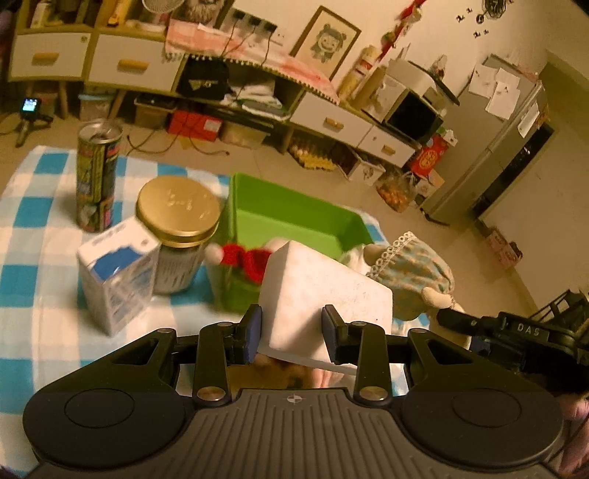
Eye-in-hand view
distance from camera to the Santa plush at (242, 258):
10.0 in
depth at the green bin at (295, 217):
18.7 in
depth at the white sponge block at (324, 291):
6.3 in
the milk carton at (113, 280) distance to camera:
6.7 in
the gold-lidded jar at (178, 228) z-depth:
8.6 in
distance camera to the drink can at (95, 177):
8.9 in
